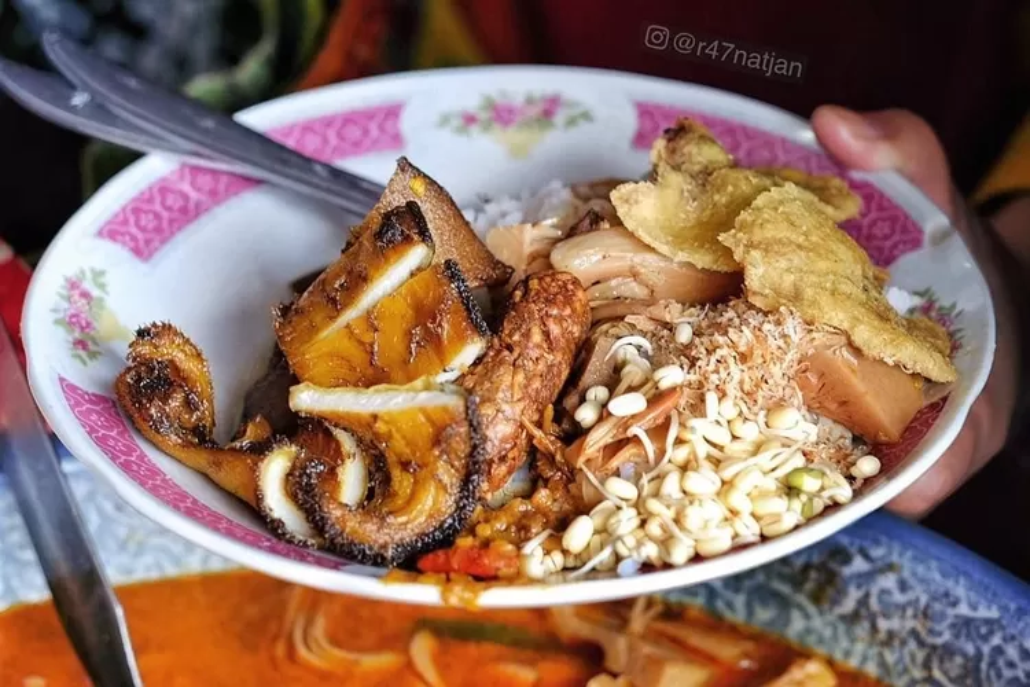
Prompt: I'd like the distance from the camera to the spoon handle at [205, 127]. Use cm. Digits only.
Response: 37.8

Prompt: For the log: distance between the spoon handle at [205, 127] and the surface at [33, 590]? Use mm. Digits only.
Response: 117

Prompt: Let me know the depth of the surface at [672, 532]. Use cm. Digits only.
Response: 30.3

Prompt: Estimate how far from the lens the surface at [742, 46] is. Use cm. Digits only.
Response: 46.6

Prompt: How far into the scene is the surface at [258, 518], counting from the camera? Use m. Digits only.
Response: 0.310

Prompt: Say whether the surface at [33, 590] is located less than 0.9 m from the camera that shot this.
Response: Yes

